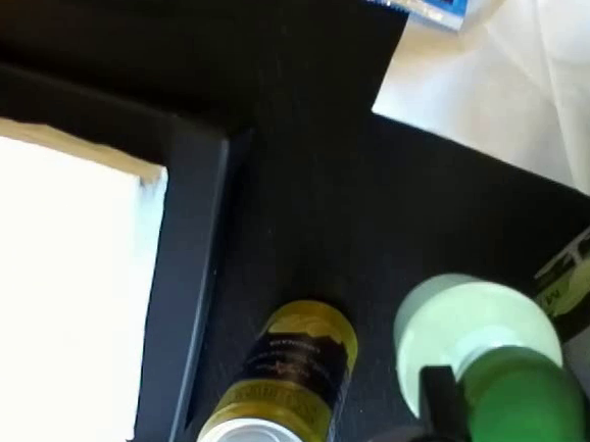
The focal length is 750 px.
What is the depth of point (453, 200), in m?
0.416
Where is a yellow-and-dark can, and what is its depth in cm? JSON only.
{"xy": [277, 394], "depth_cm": 32.7}
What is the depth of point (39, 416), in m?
0.374
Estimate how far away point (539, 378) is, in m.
0.149
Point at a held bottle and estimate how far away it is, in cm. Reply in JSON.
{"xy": [472, 316], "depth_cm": 20.4}
